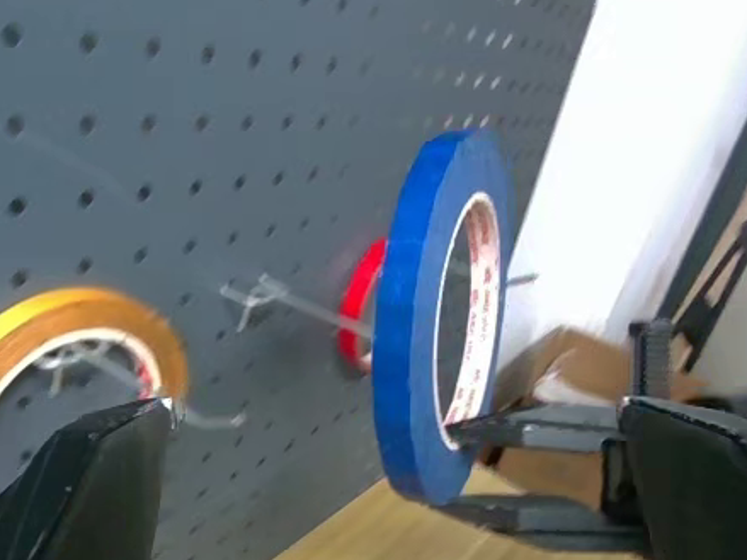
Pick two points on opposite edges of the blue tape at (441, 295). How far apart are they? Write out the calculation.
True size ≈ 10.1 cm
Edge pixels: (414, 498), (463, 134)
Size in the image = √((463 − 414)² + (498 − 134)²) = 367 px
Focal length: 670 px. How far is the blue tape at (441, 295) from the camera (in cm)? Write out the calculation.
Depth = focal length × true size / size in the image = 670 × 10.1 / 367 = 18.4 cm
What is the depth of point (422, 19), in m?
0.324
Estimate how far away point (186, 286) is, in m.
0.273
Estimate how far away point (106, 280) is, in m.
0.239
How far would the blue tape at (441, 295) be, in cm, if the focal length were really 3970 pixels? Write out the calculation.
Depth = focal length × true size / size in the image = 3970 × 10.1 / 367 = 109.3 cm
